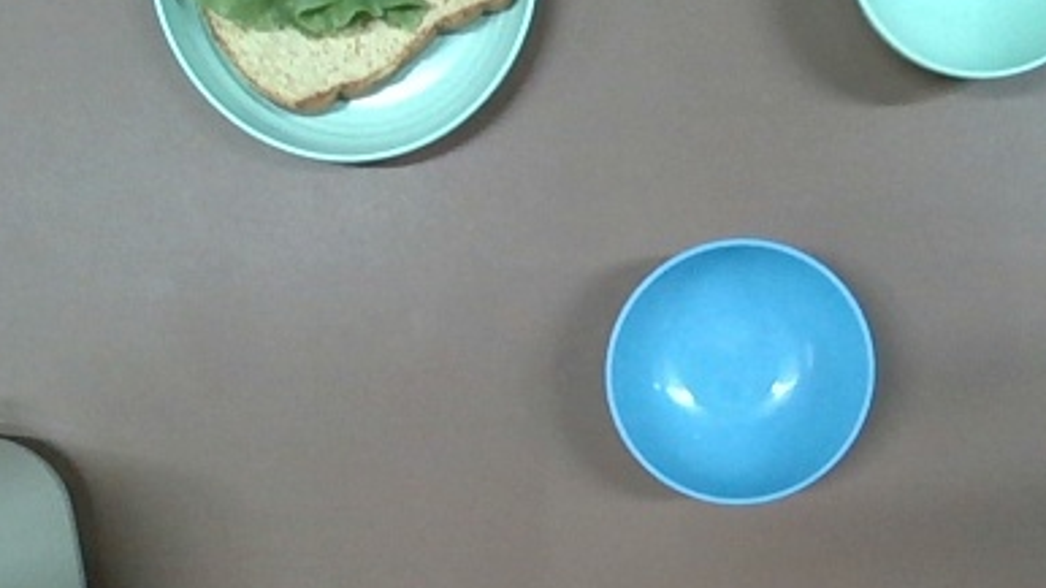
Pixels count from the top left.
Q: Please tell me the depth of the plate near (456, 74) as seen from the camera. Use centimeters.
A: 55.5 centimeters
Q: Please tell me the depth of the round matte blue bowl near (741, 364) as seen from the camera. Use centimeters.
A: 57.8 centimeters
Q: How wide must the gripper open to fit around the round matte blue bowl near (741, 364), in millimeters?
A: 135 millimeters
